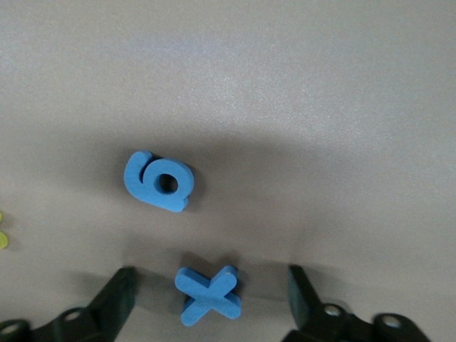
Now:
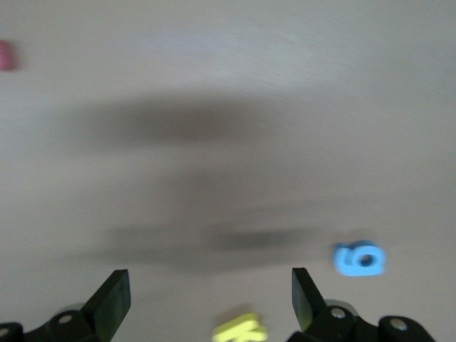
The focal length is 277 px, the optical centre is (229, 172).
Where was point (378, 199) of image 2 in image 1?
[199, 100]
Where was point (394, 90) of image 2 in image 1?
out of view
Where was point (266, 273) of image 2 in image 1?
[19, 153]
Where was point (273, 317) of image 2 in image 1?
[11, 230]
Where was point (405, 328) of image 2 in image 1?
on the gripper
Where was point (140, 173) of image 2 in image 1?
out of view
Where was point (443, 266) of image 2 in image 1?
[264, 242]
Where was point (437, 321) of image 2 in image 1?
[237, 327]
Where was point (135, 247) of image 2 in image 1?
out of view
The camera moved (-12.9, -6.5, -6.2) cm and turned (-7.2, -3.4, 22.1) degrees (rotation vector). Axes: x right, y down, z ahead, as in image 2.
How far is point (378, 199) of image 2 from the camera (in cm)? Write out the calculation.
In image 1: (199, 100)
Lens distortion: small
Without the rotation = (199, 100) rotated by (7.2, 3.4, -22.1) degrees = (182, 77)
Parallax in x = 182 - 378 = -196 px
Pixels from centre = 182 - 229 = -47 px
Depth = (focal length · move right - pixels from centre · move ahead) / parallax = (277 · (-12.9) - (-47) · (-6.2)) / (-196) = (-3573.3 - 291.4) / (-196) = -3864.7 / (-196) = 19.7 cm
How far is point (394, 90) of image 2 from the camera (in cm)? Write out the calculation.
In image 1: out of view, so can't triangulate
Depth by eye ≈ 17.4 cm
